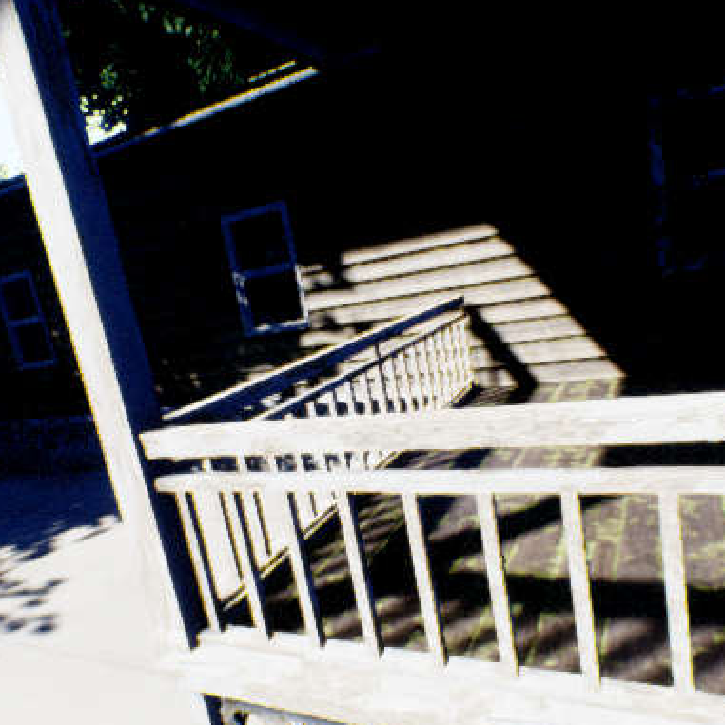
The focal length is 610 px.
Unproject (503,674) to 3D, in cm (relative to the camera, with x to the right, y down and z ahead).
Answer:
(48, 108, 205)

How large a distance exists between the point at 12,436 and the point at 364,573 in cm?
1122

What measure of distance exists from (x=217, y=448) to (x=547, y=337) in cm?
499

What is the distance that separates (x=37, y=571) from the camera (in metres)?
6.50

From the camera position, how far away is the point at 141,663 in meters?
4.42

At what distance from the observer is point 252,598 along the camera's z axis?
8.15 feet

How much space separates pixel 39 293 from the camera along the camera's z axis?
988 cm

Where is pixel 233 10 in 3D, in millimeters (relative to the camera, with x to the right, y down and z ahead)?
(-904, -2413, 4359)

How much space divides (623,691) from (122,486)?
2.05m

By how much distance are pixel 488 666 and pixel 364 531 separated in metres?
1.67

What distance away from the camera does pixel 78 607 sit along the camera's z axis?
5.48 metres

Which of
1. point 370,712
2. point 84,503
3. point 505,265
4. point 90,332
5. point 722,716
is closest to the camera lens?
point 722,716

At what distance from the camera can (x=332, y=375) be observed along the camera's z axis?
7.85 metres

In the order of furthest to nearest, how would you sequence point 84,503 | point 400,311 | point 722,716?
point 84,503 → point 400,311 → point 722,716

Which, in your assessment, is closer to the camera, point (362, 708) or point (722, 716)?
point (722, 716)

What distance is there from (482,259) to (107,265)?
491 cm

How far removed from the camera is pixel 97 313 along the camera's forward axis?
2.40 m

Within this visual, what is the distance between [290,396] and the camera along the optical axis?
820cm

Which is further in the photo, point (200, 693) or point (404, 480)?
point (200, 693)

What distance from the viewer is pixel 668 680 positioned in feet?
6.85

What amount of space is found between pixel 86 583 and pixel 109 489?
11.1ft

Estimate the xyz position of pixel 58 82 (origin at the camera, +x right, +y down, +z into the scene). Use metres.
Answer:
(-1.17, -1.06, 2.36)
